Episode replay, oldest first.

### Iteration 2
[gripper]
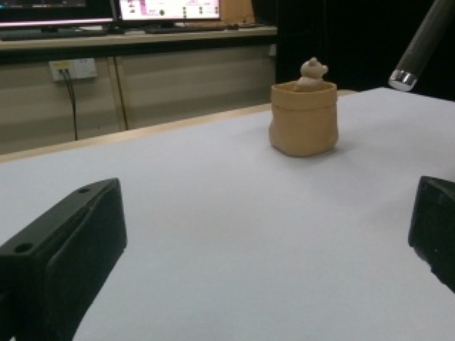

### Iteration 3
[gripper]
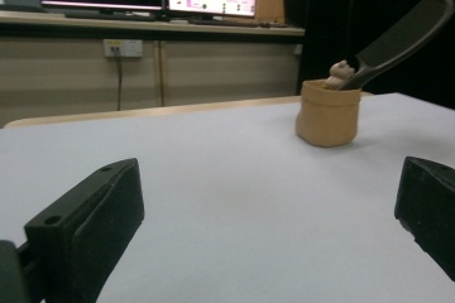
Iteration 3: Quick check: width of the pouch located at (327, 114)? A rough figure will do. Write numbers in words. seven centimetres
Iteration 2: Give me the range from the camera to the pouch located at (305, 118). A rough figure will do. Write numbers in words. thirty-four centimetres
